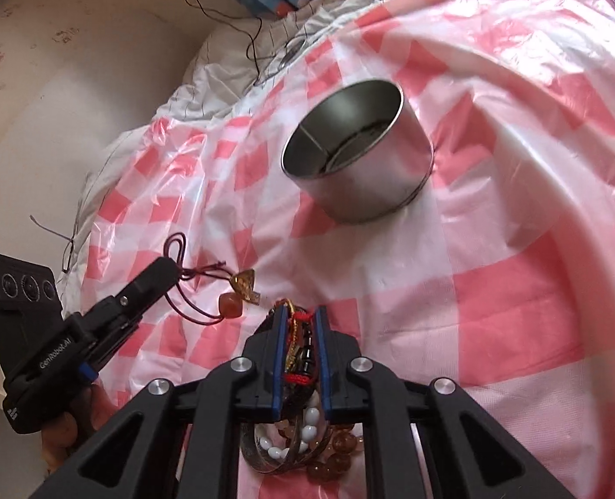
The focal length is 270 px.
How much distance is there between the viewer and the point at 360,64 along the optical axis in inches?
10.49

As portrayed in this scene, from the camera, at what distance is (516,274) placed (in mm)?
90

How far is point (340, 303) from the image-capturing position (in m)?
0.157

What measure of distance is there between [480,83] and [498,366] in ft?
0.557

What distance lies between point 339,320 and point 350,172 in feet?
0.278

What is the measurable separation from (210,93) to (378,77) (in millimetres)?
592

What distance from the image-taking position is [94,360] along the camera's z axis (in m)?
0.101

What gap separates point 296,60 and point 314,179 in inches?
18.88

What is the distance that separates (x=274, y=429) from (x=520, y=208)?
0.185 metres

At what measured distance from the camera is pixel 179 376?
0.258 m

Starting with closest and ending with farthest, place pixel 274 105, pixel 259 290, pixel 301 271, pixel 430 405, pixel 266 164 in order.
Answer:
pixel 430 405, pixel 301 271, pixel 259 290, pixel 266 164, pixel 274 105

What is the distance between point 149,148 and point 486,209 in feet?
1.777

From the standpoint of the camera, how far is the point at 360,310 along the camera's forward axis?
5.73 inches

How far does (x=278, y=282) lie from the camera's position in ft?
0.679

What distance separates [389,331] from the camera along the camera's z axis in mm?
128

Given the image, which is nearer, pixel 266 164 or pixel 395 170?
pixel 395 170

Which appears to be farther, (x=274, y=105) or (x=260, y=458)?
(x=274, y=105)

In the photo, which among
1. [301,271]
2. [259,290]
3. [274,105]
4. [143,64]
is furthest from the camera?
[143,64]

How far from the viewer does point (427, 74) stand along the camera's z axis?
18.1 cm

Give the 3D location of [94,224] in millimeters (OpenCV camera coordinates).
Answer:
(-365, -44, 350)

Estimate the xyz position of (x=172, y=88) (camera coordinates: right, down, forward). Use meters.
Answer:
(-0.524, -0.632, 0.806)

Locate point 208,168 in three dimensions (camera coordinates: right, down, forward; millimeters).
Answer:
(-177, -146, 443)

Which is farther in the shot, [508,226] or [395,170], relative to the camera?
[395,170]
